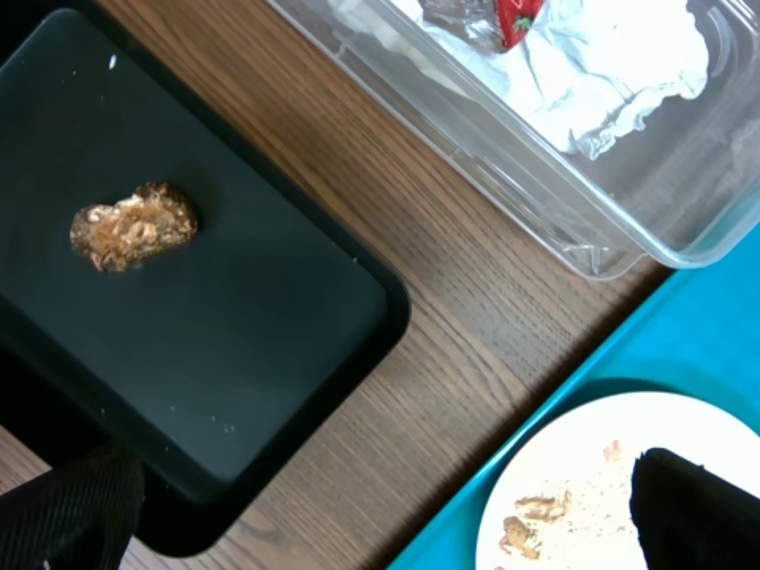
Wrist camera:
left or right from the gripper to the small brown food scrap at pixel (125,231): Left
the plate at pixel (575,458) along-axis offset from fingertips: 152 mm
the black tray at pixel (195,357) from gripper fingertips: 227 mm
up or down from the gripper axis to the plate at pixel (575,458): Down
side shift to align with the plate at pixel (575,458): 108 mm right
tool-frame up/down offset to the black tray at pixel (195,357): 93 mm down
